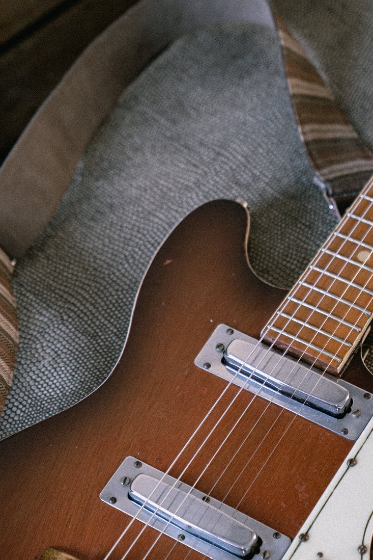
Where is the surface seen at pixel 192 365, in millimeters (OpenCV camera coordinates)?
(5, 70, 830)

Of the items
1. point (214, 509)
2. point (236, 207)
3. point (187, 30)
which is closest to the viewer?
point (214, 509)

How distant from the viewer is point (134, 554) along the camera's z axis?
720mm

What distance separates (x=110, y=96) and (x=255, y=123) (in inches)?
6.5

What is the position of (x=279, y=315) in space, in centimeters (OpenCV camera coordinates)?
(8, 3, 85)

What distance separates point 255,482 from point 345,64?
0.58m

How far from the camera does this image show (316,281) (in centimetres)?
88

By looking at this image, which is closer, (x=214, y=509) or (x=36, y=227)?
(x=214, y=509)

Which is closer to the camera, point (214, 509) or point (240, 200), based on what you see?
point (214, 509)

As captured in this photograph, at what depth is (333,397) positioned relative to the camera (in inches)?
31.0

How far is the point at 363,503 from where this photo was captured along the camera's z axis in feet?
2.43

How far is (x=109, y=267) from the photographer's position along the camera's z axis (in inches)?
39.1

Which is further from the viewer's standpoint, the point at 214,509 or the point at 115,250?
the point at 115,250

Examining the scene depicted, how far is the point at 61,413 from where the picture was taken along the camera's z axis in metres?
0.81

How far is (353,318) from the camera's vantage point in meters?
0.85

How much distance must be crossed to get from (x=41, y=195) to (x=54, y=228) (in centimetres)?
4

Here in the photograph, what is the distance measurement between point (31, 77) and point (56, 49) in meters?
0.05

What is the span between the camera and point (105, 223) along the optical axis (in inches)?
40.5

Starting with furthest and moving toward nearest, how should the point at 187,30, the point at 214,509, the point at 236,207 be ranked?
the point at 187,30 → the point at 236,207 → the point at 214,509

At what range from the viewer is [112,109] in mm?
1136

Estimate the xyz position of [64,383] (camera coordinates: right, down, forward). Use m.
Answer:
(-0.11, 0.09, 0.90)

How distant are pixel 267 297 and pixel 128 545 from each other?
10.3 inches

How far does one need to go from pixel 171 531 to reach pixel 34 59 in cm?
81
